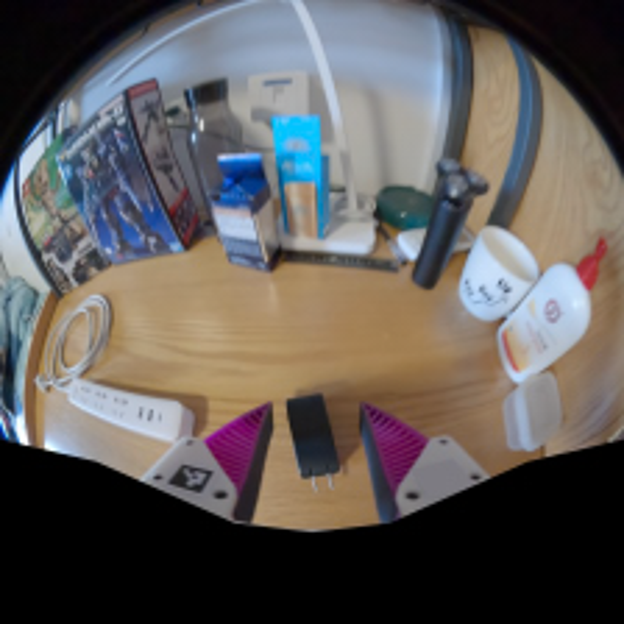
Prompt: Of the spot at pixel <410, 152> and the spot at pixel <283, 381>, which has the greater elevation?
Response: spot at pixel <410, 152>

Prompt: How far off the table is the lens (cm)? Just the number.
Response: 22.9

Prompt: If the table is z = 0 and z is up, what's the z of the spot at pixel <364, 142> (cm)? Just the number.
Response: 10.6

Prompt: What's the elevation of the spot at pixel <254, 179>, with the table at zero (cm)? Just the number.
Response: 11.9

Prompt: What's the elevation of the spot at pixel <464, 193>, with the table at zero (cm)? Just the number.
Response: 14.6

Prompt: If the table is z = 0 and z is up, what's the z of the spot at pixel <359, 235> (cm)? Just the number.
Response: 2.2

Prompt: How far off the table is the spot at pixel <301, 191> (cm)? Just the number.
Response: 9.6

